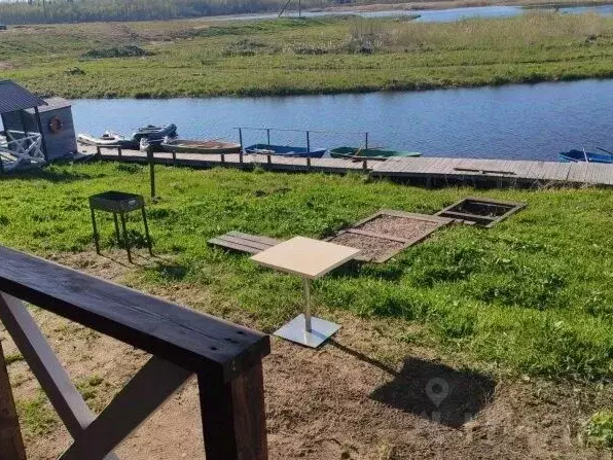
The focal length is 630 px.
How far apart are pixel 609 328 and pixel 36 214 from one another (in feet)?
30.7

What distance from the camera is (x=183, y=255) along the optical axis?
8.79 metres

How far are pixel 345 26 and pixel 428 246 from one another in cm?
7304

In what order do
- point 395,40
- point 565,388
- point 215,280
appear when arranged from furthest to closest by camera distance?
point 395,40 > point 215,280 > point 565,388

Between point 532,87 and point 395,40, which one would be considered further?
point 395,40

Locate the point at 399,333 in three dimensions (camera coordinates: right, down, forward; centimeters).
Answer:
(93, 104, 630)

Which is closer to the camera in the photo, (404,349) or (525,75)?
(404,349)

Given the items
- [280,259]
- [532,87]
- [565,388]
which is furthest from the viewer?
[532,87]

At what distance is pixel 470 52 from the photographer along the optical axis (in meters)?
46.6

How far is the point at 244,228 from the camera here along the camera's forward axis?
10.3 m

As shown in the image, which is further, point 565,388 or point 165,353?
point 565,388

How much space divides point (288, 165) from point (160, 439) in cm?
1502

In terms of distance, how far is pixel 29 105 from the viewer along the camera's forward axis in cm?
1934

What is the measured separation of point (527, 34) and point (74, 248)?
49630mm

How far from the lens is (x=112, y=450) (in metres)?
1.65

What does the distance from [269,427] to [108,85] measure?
4359cm

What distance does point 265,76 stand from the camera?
4249cm

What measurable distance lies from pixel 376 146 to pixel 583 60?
23.1 metres

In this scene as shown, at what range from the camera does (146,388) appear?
4.71 ft

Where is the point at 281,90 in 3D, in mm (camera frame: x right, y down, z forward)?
(-1548, -8540, 38733)

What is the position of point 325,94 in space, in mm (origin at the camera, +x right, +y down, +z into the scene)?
(1123, -8066, 37765)

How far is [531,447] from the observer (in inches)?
178

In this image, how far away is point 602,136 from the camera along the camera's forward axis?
970 inches
